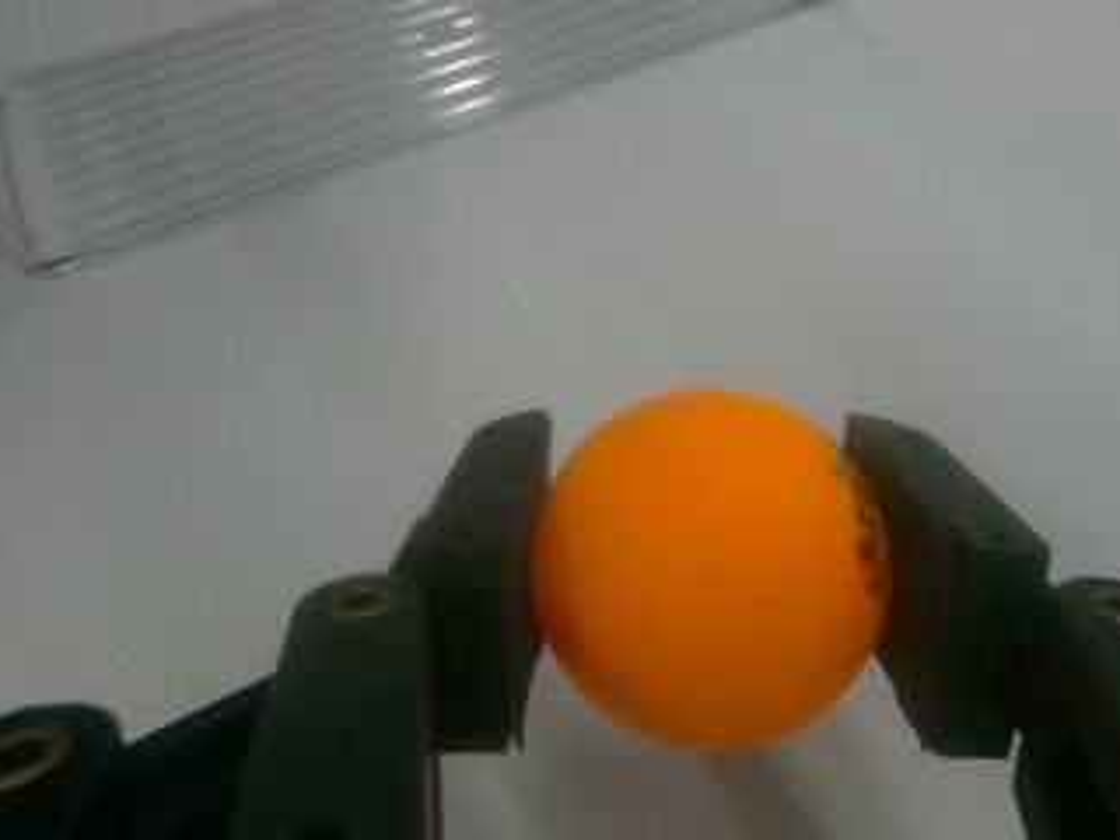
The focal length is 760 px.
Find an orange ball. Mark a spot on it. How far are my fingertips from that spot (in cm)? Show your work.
Where the fingertips would meet: pixel (685, 464), depth ≈ 11.2 cm
Orange ball: pixel (712, 575), depth ≈ 6.4 cm
Forward = object depth - fingertip depth = 6.4 - 11.2 = -4.8 cm
Right of the fingertips ≈ -0.2 cm
Down from the fingertips ≈ 0.7 cm
Distance = sqrt(forward^2 + right^2 + down^2) = sqrt((-4.8)^2 + (-0.2)^2 + 0.7^2) = 4.9 cm
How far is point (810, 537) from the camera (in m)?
0.065
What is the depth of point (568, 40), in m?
0.233
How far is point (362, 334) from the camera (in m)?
0.173
